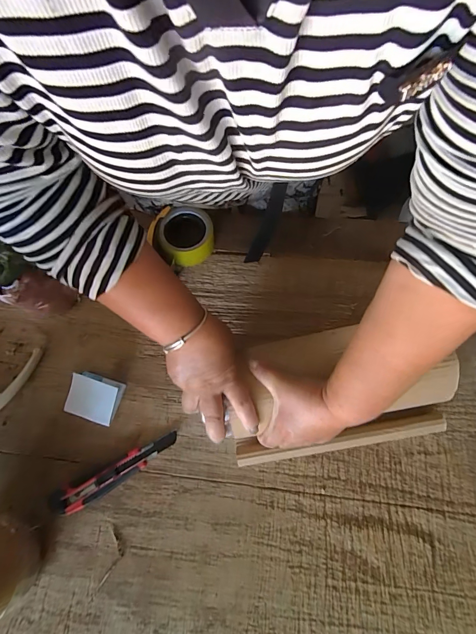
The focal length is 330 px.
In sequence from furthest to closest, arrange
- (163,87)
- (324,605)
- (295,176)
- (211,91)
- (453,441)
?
(453,441) → (324,605) → (295,176) → (211,91) → (163,87)

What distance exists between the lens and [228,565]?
0.439 metres

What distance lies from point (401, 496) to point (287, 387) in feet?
0.817

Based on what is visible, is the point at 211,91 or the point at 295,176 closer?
the point at 211,91

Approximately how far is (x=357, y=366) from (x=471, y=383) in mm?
295

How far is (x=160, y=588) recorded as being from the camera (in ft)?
1.417

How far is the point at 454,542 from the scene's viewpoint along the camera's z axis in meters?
0.435

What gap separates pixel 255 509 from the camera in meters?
0.458

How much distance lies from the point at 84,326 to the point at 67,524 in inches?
11.34

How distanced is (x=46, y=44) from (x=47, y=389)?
50.8 centimetres

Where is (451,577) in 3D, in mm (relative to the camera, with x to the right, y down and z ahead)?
(271, 331, 423)

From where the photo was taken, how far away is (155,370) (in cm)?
53.4

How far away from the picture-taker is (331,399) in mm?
343

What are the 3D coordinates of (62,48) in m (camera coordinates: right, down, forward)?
(-0.078, -0.119, 0.147)

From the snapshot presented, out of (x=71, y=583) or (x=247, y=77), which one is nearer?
(x=247, y=77)

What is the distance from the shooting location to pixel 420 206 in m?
0.259

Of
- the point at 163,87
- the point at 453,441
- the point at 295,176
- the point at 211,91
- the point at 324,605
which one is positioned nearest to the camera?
the point at 163,87

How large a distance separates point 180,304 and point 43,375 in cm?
32.9

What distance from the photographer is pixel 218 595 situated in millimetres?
428

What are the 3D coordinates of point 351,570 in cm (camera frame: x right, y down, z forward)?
(14.7, 32.8, 43.0)

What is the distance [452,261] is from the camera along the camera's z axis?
250 mm

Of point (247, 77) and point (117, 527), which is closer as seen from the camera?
point (247, 77)
